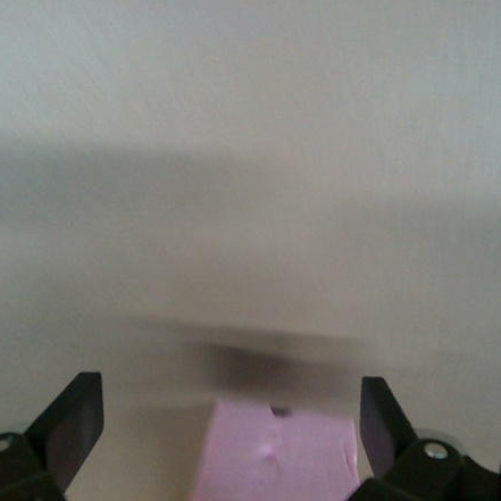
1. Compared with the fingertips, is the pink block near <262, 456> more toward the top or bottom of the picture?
Bottom.
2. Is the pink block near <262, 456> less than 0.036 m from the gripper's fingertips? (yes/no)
Yes.
